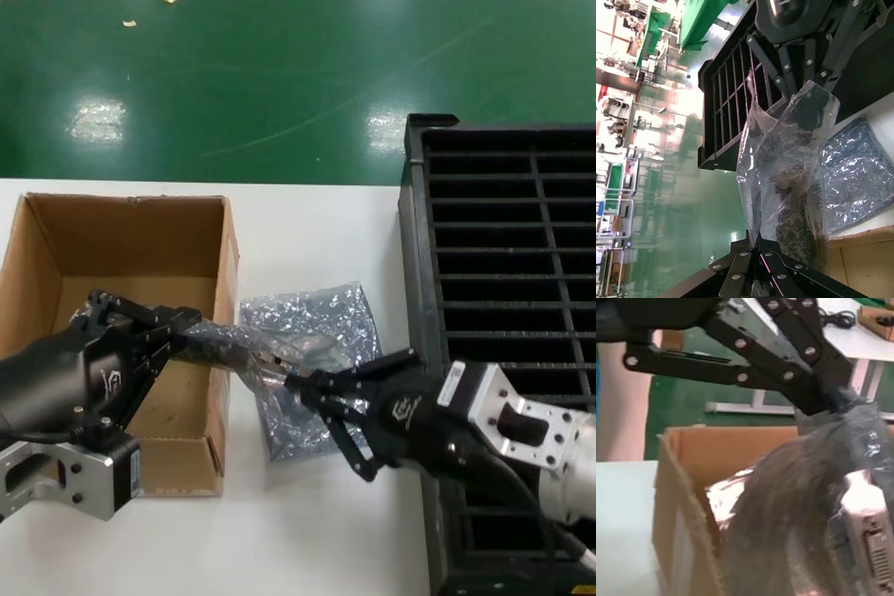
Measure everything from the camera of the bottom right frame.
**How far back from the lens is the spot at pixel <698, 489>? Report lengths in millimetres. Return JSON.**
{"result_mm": 529}

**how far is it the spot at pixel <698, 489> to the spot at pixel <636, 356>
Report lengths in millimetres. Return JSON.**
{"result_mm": 292}

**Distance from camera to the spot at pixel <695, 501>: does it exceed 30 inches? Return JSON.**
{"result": false}

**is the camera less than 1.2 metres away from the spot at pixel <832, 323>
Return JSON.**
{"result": false}

